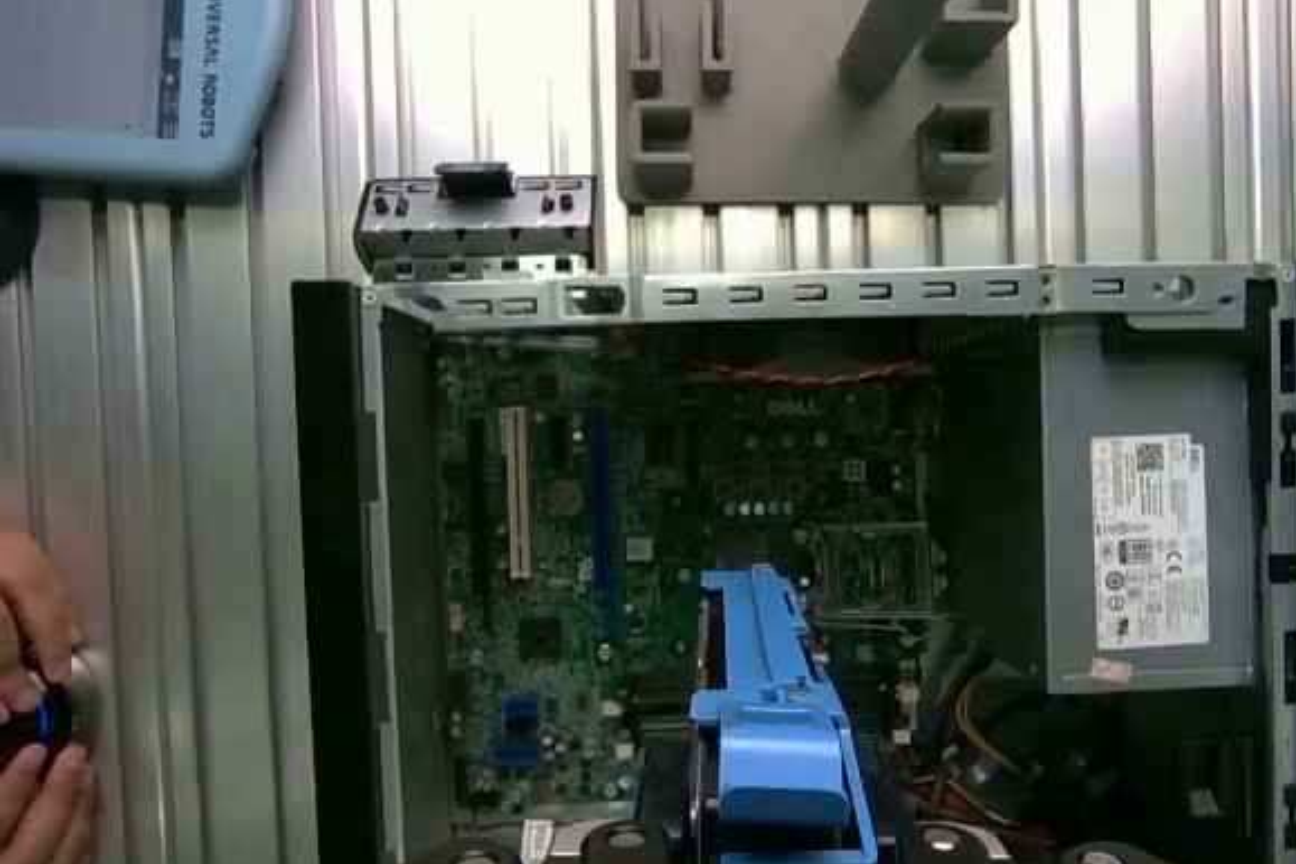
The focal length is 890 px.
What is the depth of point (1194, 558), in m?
0.322
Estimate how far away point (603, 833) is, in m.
0.110
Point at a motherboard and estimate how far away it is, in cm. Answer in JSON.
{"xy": [605, 475], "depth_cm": 44.7}
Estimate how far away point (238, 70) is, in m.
0.423
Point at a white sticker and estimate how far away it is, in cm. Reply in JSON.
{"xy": [1151, 524], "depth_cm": 32.1}
